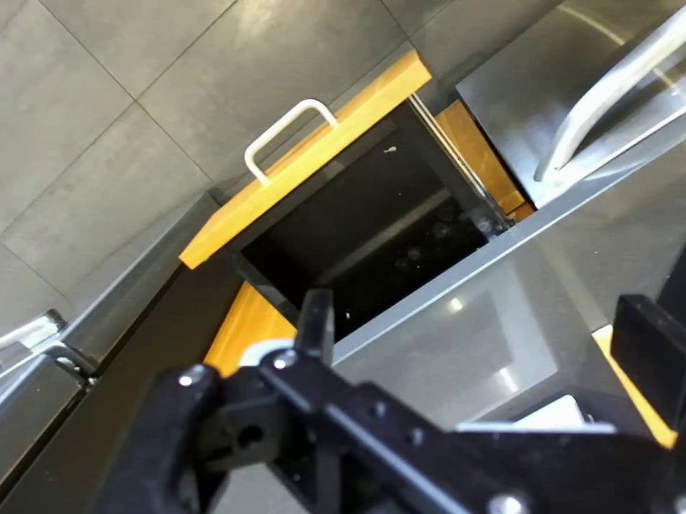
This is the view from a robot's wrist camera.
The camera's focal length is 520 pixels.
In this picture, how far from the camera is the spot at (592, 353)?
(A) 0.07 m
(B) 0.25 m
(C) 0.13 m
(D) 0.48 m
Answer:
(D) 0.48 m
Report the depth value at the drawer at (310, 163).
(A) 0.22 m
(B) 0.47 m
Answer:
(B) 0.47 m
From where the camera sits, does the spot at (374, 460) lie nearer than the spot at (570, 268)?
(A) No
(B) Yes
Answer:
(B) Yes
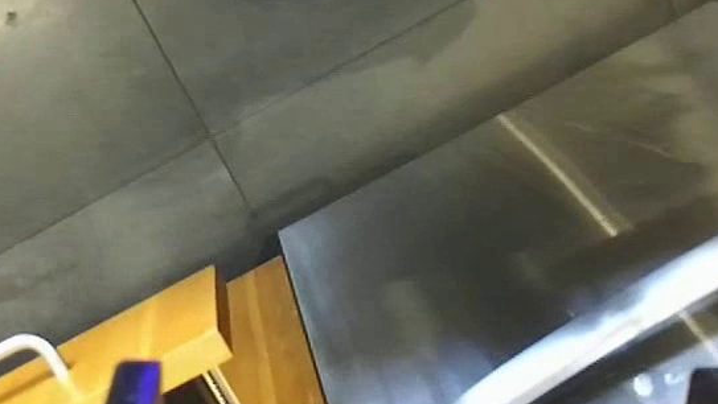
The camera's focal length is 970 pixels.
In this picture, how far from the camera is the spot at (140, 291)?
(A) 1.30 m
(B) 0.61 m
Answer:
(A) 1.30 m
Report the depth value at the spot at (661, 136).
(A) 0.52 m
(B) 0.94 m
Answer:
(B) 0.94 m
From where the camera sits, does the spot at (196, 155) lie nearer than the spot at (362, 316)?
(A) No
(B) Yes
Answer:
(A) No
